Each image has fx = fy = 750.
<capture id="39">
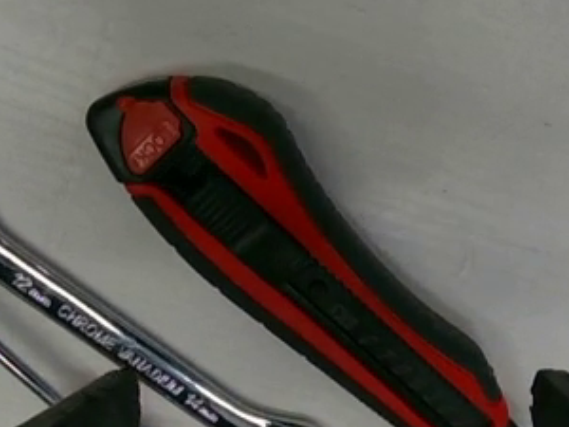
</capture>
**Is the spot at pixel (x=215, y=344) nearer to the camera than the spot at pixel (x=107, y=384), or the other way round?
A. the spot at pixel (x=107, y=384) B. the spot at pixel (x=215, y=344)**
A. the spot at pixel (x=107, y=384)

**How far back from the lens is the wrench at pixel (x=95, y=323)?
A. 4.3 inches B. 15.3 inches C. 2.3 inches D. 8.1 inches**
D. 8.1 inches

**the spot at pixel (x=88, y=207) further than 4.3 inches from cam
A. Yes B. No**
A. Yes

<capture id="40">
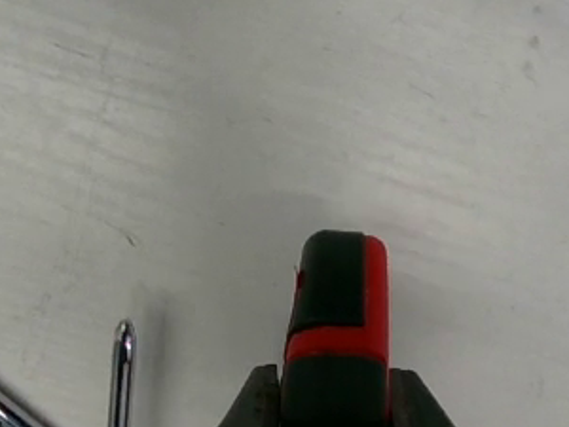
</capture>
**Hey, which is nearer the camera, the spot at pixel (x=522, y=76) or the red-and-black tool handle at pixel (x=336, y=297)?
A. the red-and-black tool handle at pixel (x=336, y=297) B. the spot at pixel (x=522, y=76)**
A. the red-and-black tool handle at pixel (x=336, y=297)

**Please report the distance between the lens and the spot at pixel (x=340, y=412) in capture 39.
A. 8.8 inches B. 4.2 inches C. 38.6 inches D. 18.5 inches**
A. 8.8 inches

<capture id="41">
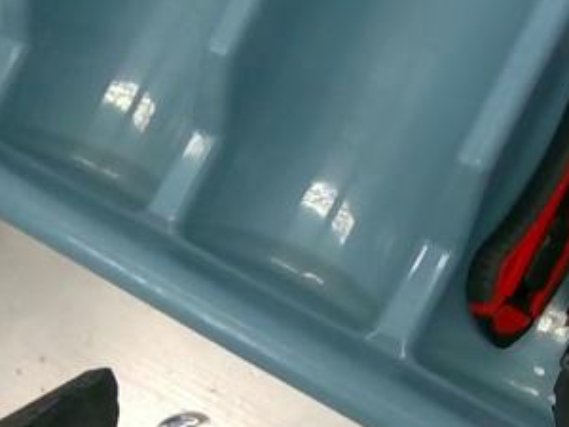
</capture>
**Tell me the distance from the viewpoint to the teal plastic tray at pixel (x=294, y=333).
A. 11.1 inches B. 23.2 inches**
A. 11.1 inches

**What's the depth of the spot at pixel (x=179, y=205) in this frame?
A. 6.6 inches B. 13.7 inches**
B. 13.7 inches

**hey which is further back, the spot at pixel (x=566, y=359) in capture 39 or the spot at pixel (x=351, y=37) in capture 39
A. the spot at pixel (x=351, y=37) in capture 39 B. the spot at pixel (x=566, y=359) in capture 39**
B. the spot at pixel (x=566, y=359) in capture 39

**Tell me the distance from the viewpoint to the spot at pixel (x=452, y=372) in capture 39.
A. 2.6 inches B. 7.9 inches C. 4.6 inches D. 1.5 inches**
B. 7.9 inches

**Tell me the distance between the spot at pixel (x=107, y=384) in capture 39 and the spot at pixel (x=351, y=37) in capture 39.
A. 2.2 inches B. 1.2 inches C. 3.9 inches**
C. 3.9 inches

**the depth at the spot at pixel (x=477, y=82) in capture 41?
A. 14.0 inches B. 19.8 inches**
A. 14.0 inches

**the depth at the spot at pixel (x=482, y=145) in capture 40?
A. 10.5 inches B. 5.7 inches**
B. 5.7 inches

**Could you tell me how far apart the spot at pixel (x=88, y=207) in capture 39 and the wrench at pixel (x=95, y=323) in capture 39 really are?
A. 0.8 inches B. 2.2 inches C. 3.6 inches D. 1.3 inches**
D. 1.3 inches

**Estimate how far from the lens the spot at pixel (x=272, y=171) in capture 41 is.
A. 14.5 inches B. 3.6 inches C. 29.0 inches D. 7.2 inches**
A. 14.5 inches

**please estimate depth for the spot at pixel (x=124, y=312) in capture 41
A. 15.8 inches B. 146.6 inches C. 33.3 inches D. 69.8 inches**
A. 15.8 inches

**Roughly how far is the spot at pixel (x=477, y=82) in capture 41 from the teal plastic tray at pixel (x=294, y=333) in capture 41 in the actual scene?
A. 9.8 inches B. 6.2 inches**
B. 6.2 inches

